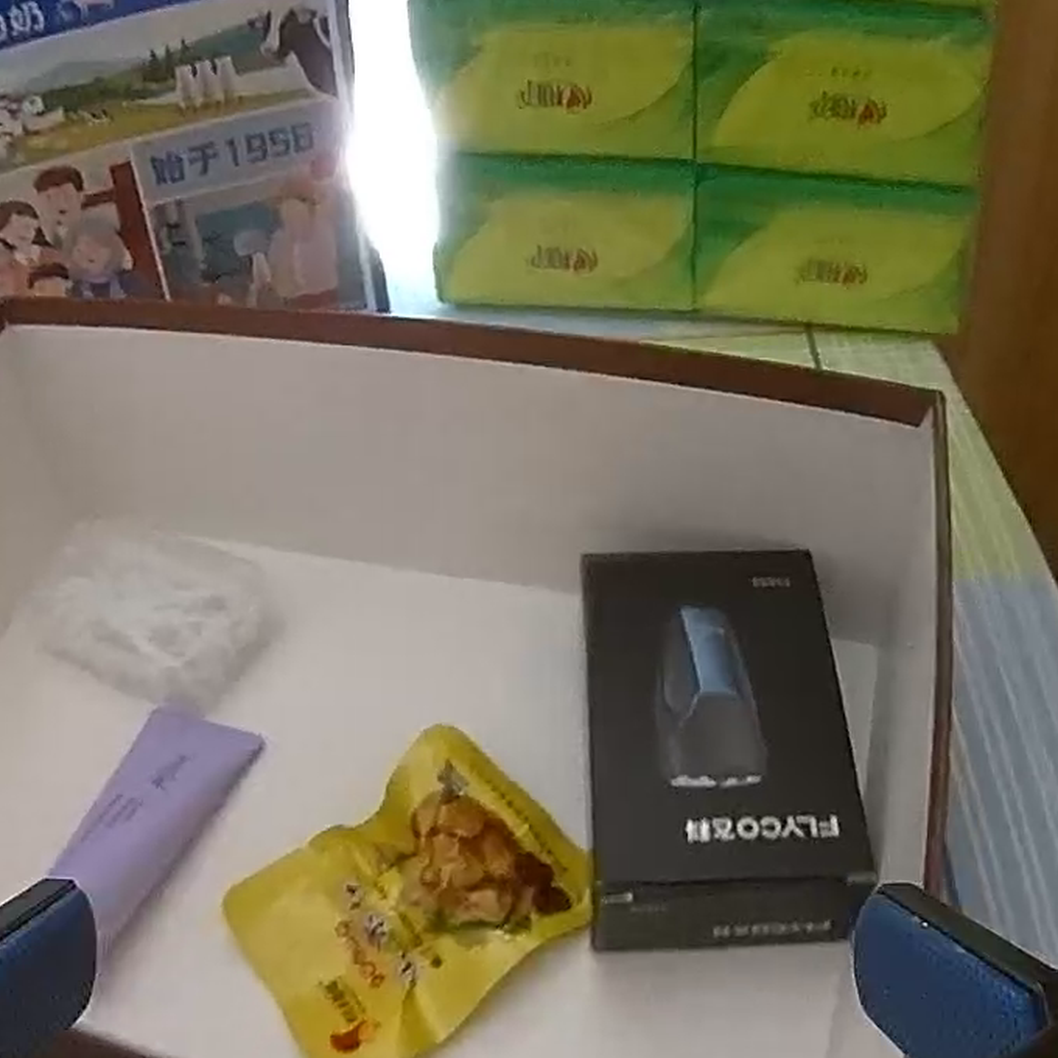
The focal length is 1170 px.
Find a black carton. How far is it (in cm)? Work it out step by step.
Position in the image: (725, 789)
Edges: (590, 752), (850, 744)
Apparent span = √((850 − 590)² + (752 − 744)²) = 260 px
Physical span ≈ 7.9 cm
Distance = focal length × physical span / apparent span = 1170 × 7.9 / 260 = 35.5 cm
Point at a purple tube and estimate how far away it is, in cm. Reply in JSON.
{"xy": [181, 761], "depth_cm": 39.3}
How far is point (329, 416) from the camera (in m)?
0.410
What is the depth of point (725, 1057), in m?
0.319
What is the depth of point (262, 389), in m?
0.409
